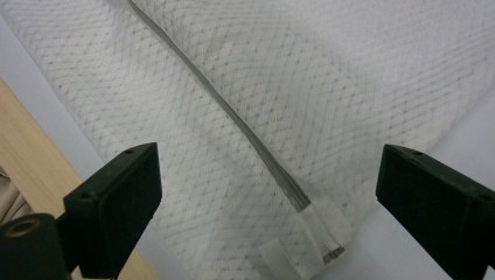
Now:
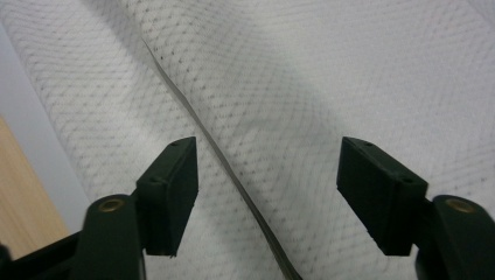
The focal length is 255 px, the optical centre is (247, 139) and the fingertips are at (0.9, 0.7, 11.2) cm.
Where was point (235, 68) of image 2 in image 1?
out of view
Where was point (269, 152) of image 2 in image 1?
[245, 63]
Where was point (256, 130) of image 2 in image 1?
[230, 44]
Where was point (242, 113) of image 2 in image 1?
[213, 28]
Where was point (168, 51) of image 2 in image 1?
out of view
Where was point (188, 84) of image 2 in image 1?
[159, 10]
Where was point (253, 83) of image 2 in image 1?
[223, 4]
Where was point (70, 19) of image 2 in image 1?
out of view
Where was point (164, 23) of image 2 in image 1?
out of view
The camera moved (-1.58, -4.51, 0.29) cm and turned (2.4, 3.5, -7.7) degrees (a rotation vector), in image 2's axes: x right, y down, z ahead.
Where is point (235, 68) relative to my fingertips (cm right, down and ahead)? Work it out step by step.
Match in image 1: out of view, so can't triangulate
Depth ≈ 16.7 cm
Right of the camera = (x − centre x) × depth ÷ focal length = (235 − 247) × 16.7 ÷ 255 = -0.8 cm
Down from the camera = (y − centre y) × depth ÷ focal length = (68 − 139) × 16.7 ÷ 255 = -4.6 cm
Offset = (right, down, depth) − fingertips = (-0.8, -4.6, 16.7) − (0.9, 0.7, 11.2) = (-1.7, -5.3, 5.5) cm
Between the fingers? no
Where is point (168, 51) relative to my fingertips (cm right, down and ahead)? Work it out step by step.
Match in image 1: out of view, so can't triangulate
Depth ≈ 15.9 cm
Right of the camera = (x − centre x) × depth ÷ focal length = (168 − 247) × 15.9 ÷ 255 = -4.9 cm
Down from the camera = (y − centre y) × depth ÷ focal length = (51 − 139) × 15.9 ÷ 255 = -5.5 cm
Offset = (right, down, depth) − fingertips = (-4.9, -5.5, 15.9) − (0.9, 0.7, 11.2) = (-5.8, -6.2, 4.7) cm
Between the fingers? no
